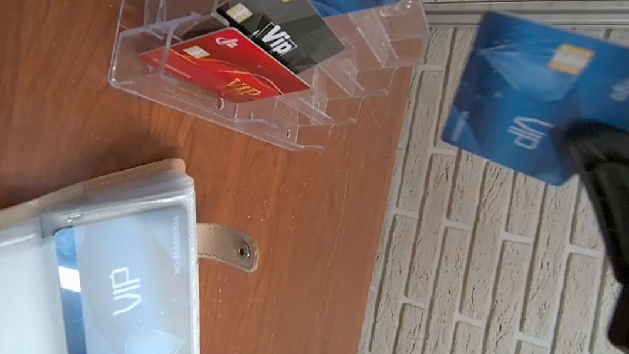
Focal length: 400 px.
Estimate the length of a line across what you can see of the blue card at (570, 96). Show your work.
Real span ≈ 7.5 cm
Edge pixels: (547, 183), (587, 35)
Span in the image = √((587 - 547)² + (183 - 35)²) = 153 px
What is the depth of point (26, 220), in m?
0.151
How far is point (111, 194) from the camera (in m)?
0.174
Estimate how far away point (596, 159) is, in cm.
17.9
